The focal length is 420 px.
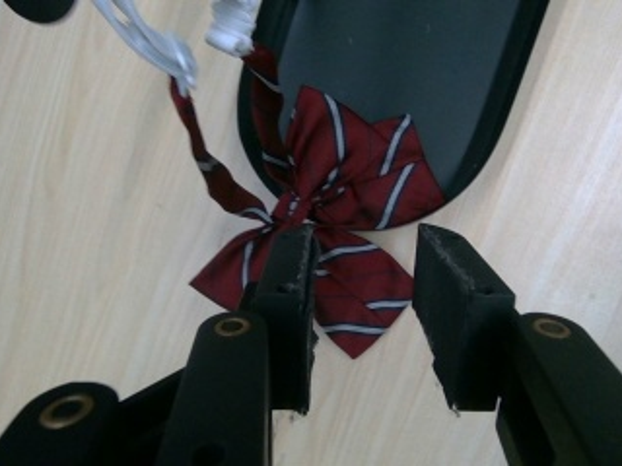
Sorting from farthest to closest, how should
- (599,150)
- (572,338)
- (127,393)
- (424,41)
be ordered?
(127,393) → (424,41) → (599,150) → (572,338)

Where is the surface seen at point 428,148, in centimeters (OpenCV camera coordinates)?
(7.2, -5.2, 25.4)

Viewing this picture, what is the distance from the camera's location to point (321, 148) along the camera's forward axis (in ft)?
0.746

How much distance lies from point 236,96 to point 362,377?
0.668 ft

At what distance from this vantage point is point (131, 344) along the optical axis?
307 millimetres

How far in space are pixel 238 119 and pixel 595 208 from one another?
0.714 ft

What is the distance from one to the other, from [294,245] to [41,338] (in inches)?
12.45

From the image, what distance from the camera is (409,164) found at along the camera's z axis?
248 millimetres

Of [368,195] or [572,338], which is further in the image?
[368,195]

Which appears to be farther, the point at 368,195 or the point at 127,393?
the point at 127,393

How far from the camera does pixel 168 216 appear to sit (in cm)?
30.0

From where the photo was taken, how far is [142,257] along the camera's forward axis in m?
0.305

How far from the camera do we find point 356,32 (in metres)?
0.265

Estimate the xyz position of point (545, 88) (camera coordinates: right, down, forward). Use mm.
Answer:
(137, -85, 240)

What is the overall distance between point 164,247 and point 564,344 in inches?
10.90

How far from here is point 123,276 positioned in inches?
12.16

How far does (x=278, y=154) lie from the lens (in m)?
0.213
